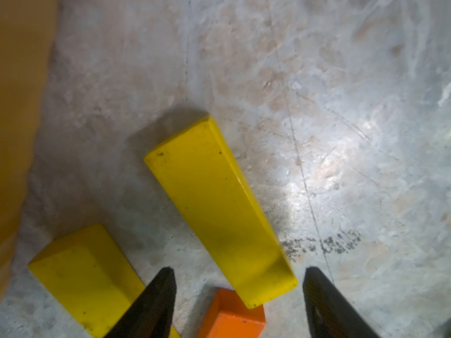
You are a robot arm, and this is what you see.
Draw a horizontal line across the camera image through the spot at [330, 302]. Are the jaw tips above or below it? Above.
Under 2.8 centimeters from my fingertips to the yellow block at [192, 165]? No.
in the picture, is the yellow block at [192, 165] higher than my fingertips Yes.
